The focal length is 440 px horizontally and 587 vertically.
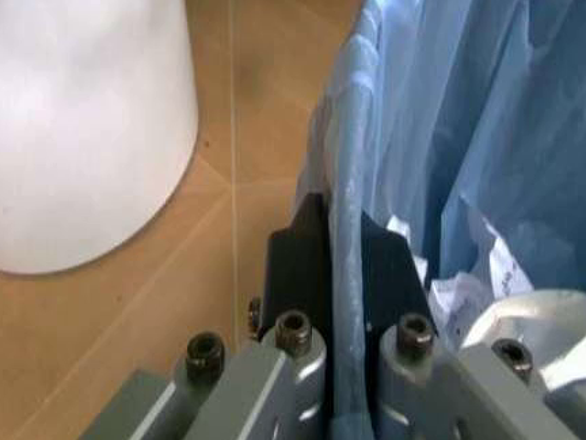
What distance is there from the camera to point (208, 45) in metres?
0.68

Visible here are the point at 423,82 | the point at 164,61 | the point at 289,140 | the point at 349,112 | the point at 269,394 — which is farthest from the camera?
the point at 289,140

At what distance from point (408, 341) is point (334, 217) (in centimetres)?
3.0

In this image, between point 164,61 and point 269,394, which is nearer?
point 269,394

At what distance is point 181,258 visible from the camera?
1.665 feet

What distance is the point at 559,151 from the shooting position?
0.22 metres

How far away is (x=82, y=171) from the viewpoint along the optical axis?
417 millimetres

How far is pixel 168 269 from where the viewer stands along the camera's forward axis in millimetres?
501

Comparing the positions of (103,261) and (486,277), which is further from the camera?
(103,261)

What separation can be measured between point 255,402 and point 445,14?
0.527ft

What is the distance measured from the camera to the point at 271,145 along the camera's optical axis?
1.933 ft

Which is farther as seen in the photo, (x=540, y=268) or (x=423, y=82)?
(x=540, y=268)

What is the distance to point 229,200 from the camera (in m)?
0.55

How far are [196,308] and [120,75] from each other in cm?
19.8

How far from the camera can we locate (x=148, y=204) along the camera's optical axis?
1.658 ft

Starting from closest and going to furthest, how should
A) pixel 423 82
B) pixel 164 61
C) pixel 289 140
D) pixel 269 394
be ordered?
1. pixel 269 394
2. pixel 423 82
3. pixel 164 61
4. pixel 289 140

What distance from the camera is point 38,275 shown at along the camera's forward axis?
1.624 ft

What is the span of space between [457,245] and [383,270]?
15.6cm

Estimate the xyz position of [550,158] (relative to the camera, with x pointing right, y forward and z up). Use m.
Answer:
(0.132, 0.224, 0.024)

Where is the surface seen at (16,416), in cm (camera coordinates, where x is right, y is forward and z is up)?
(-27.0, 42.6, -14.4)

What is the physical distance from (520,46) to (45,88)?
0.34 m

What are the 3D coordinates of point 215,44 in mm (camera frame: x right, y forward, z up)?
(-121, 680, 205)

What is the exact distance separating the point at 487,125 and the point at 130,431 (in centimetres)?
20.3
